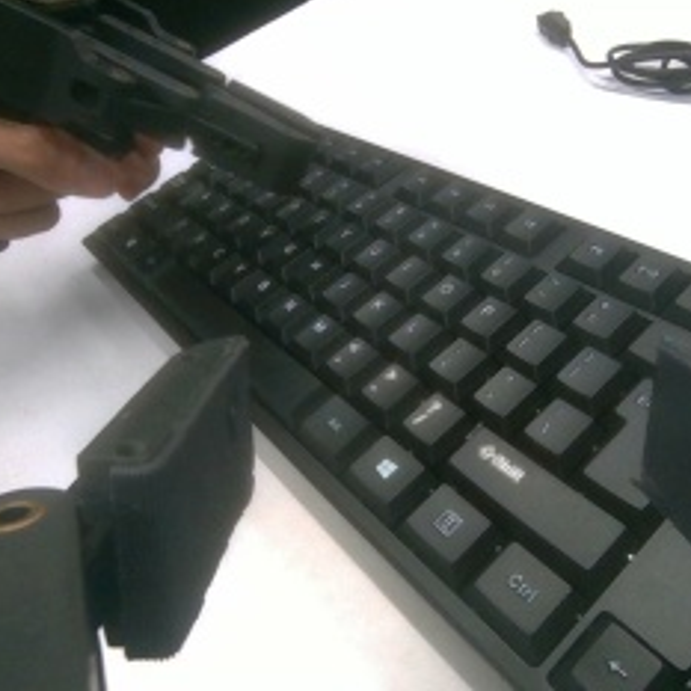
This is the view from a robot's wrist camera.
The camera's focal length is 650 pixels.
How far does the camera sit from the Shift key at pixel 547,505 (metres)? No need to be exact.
The Shift key at pixel 547,505 sits about 0.15 metres away.
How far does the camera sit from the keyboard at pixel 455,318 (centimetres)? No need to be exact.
Depth: 21 centimetres.
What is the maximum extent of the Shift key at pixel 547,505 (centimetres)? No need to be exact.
I make the Shift key at pixel 547,505 about 4 centimetres.
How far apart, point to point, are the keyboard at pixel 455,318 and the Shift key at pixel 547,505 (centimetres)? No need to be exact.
Best guess: 7 centimetres.
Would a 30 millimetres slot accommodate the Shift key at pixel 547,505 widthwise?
yes
